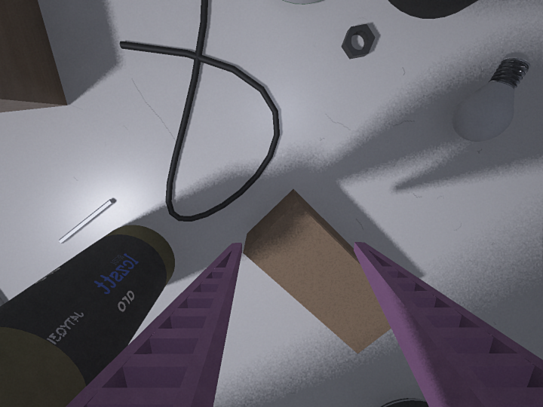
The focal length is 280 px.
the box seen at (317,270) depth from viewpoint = 14.3 centimeters
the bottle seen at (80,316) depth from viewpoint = 9.6 centimeters
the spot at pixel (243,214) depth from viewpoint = 16.3 centimeters
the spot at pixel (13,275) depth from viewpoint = 17.3 centimeters
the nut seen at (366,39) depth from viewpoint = 13.5 centimeters
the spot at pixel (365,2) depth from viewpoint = 13.4 centimeters
